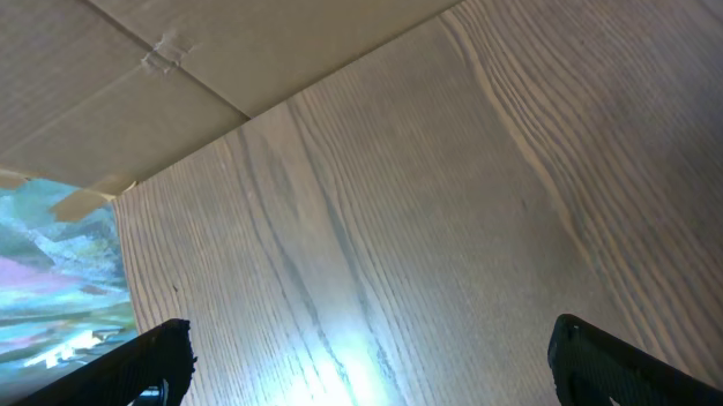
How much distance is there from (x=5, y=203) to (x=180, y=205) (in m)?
0.169

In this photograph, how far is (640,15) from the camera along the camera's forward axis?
13.67 inches

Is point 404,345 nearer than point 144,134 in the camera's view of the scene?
Yes

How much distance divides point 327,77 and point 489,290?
0.914 ft

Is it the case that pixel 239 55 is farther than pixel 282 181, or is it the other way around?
pixel 282 181

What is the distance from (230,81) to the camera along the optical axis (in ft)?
1.219

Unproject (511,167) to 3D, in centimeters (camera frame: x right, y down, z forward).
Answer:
(13.8, -3.3, 34.6)

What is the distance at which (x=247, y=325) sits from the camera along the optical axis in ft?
1.238

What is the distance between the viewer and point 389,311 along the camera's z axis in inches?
13.56

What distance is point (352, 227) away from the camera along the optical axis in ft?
1.221

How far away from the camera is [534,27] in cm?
37.1

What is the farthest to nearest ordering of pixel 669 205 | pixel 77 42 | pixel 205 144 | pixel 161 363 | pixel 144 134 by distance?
1. pixel 205 144
2. pixel 144 134
3. pixel 669 205
4. pixel 77 42
5. pixel 161 363

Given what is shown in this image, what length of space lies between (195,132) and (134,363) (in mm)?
387

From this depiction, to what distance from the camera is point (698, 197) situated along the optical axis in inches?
11.88

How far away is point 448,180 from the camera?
358 millimetres

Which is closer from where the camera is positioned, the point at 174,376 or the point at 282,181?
the point at 174,376

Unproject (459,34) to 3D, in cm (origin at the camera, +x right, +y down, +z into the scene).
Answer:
(10.2, -17.7, 39.0)

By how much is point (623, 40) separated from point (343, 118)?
0.905ft

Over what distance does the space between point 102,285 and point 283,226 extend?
285mm

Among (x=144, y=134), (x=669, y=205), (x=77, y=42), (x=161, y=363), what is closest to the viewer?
(x=161, y=363)

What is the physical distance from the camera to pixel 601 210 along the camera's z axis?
318mm

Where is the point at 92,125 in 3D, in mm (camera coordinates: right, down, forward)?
(-253, -74, 351)

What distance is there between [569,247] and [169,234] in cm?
41.3
